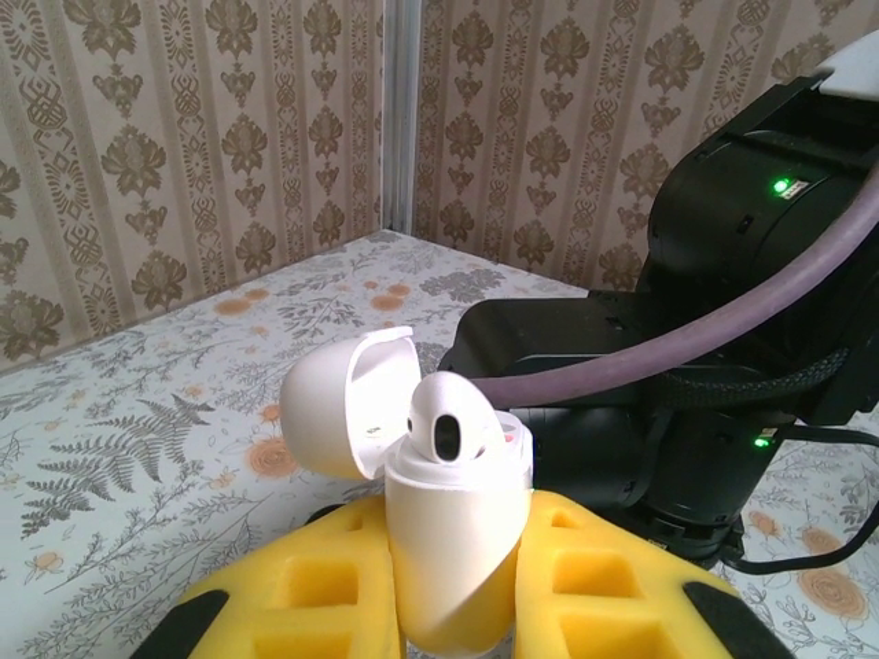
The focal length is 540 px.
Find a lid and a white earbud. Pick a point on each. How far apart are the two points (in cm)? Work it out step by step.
Lid: at (346, 394), depth: about 7.1 cm
White earbud: at (453, 419), depth: about 7.1 cm
Offset in the image plane: about 1.5 cm
Depth offset = 7.1 - 7.1 = 0.0 cm
Straight-line distance = sqrt(offset in the image plane^2 + depth offset^2) = sqrt(1.5^2 + 0.0^2) = 1.5 cm
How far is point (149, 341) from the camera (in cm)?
55.2
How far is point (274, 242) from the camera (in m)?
0.755
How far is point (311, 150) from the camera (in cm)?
75.8
